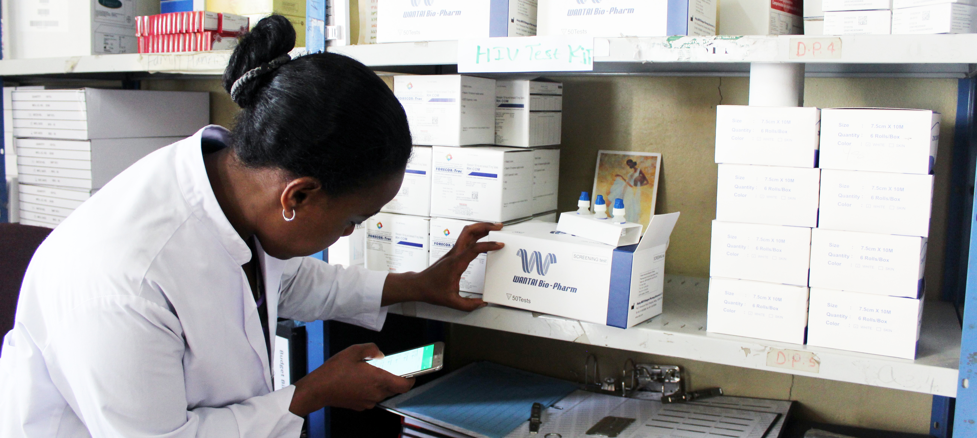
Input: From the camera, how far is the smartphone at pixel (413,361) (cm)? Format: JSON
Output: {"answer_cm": 131.9}
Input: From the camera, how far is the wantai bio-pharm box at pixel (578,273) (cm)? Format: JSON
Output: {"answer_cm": 121.5}
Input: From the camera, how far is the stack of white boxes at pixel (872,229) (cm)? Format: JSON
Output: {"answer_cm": 106.7}
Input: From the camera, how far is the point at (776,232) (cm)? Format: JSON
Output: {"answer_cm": 111.0}
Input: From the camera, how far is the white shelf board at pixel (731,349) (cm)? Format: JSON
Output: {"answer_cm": 113.5}
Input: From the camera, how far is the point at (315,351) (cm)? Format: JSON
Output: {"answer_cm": 147.8}
